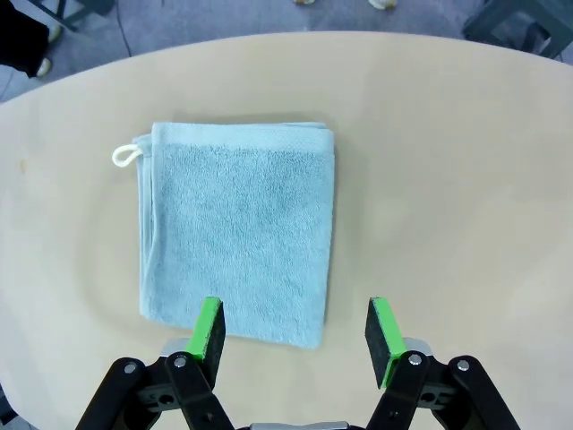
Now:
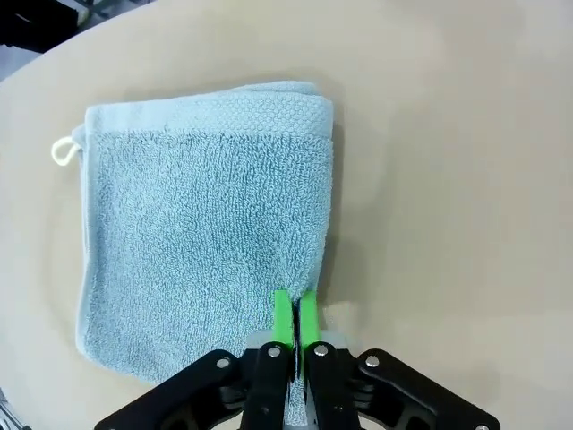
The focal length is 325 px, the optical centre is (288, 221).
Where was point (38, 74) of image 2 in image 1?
[73, 92]
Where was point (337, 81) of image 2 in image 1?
[333, 119]
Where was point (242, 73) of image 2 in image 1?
[270, 110]
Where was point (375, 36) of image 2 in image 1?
[357, 90]
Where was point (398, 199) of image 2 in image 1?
[372, 190]
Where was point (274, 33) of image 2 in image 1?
[292, 84]
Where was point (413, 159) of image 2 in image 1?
[380, 167]
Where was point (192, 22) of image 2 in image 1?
[229, 69]
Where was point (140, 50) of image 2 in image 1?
[185, 84]
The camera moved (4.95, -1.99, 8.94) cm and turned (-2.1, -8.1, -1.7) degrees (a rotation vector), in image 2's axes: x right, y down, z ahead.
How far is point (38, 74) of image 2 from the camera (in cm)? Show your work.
In image 1: (73, 92)
Lens distortion: too large to triangulate
Estimated depth ≈ 22.6 cm
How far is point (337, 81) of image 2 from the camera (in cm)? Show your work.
In image 1: (333, 119)
Lens distortion: too large to triangulate
Estimated depth ≈ 14.8 cm
